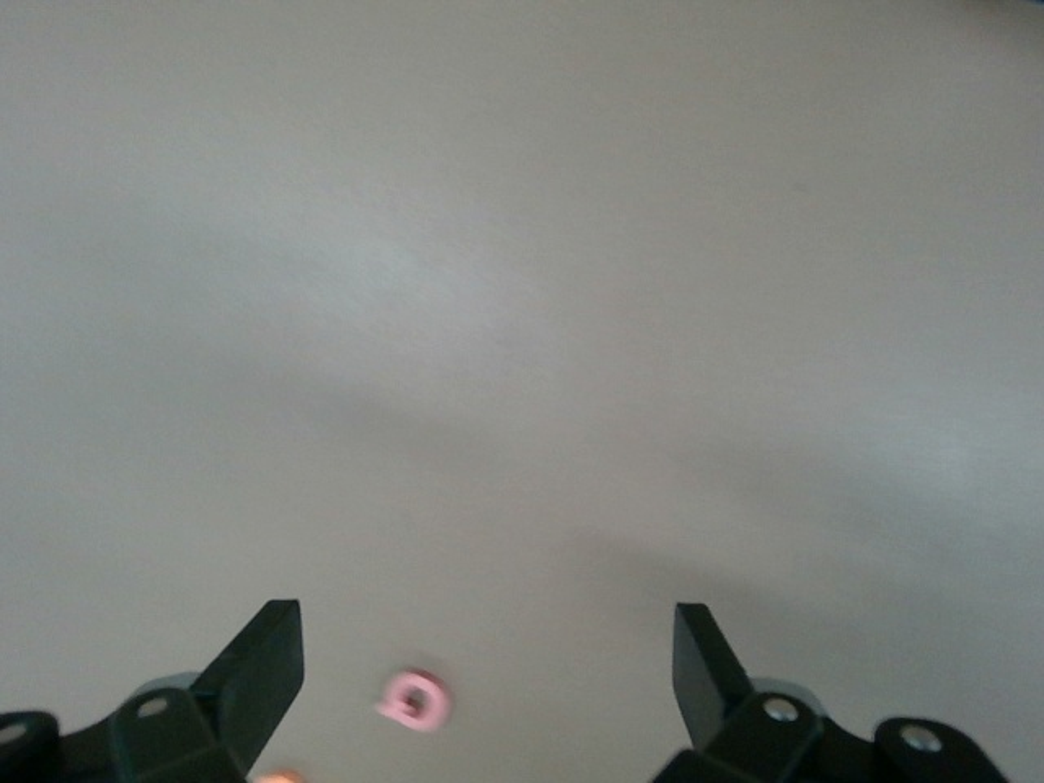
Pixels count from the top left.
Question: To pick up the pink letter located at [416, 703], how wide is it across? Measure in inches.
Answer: 1.6 in

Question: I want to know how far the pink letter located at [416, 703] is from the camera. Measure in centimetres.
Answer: 37.1 cm

